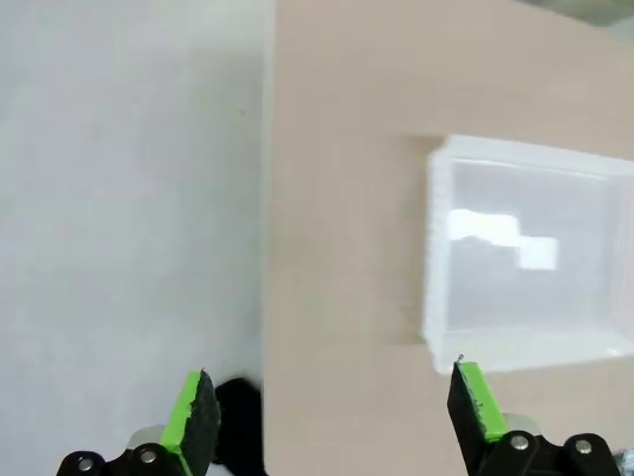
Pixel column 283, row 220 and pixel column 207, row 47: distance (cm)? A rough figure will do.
approx. 102 cm

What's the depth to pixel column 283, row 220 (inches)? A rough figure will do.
approx. 17 in

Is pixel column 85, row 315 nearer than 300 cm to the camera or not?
yes

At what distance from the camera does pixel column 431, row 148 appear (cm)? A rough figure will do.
approx. 43 cm

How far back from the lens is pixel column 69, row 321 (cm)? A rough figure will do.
approx. 130 cm

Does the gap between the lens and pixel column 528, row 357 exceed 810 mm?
no

